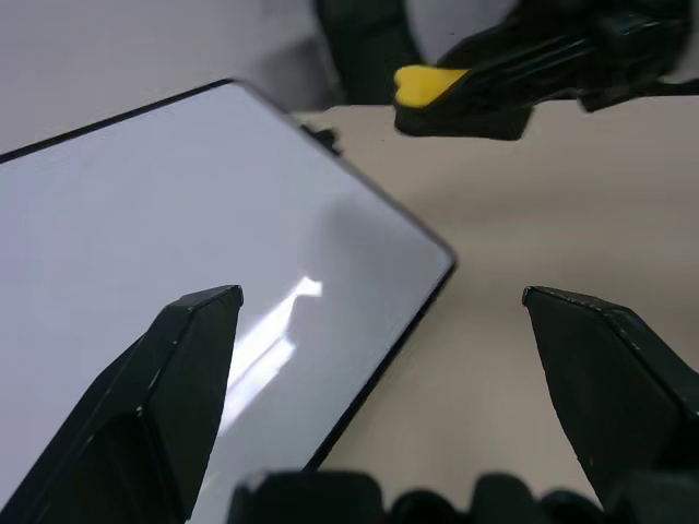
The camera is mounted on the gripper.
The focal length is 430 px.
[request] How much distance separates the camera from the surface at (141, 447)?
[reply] around 6.0 centimetres
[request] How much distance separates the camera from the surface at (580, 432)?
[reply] around 7.9 centimetres
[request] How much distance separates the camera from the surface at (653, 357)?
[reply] around 6.6 centimetres
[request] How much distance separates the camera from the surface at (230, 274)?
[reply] around 21.0 centimetres
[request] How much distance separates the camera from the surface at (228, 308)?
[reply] around 9.3 centimetres
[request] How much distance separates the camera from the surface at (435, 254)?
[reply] around 26.3 centimetres
